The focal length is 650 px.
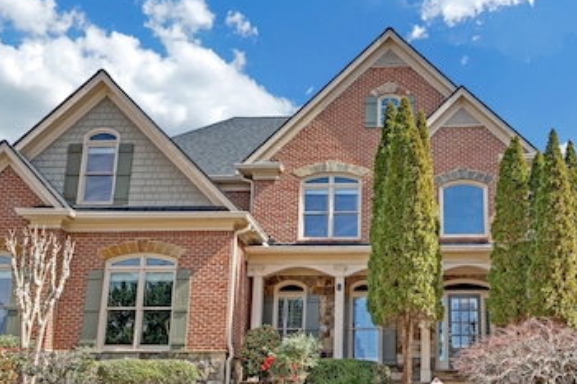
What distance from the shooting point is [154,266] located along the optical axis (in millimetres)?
15306

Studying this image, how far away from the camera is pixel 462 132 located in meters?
17.8

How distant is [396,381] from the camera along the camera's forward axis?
589 inches

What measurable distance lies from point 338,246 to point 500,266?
4.37 m

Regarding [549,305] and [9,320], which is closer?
[549,305]

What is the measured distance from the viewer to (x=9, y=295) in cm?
1553

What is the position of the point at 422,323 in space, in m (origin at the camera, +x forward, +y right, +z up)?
(13.81, 2.94, -2.89)

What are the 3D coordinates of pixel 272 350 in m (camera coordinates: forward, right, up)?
(14.10, -0.33, -3.46)

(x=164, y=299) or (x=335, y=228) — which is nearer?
(x=164, y=299)

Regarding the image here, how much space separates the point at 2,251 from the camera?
51.7 feet

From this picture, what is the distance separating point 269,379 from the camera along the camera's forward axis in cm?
1347

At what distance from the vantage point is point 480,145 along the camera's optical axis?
57.7 ft

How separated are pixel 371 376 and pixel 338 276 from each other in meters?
3.67

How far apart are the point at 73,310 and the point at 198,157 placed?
6.74m

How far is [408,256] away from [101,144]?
847cm

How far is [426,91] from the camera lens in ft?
61.5

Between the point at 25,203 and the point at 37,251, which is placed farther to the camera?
the point at 25,203

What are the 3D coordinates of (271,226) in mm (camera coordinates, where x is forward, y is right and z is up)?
(17920, -440, -956)

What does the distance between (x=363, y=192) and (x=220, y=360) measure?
21.0 feet

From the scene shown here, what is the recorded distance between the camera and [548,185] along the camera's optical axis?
1320 cm

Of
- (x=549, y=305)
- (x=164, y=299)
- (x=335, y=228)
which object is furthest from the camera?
(x=335, y=228)

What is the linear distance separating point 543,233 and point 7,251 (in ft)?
39.1

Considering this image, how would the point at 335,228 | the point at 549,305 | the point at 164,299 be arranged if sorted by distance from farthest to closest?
1. the point at 335,228
2. the point at 164,299
3. the point at 549,305
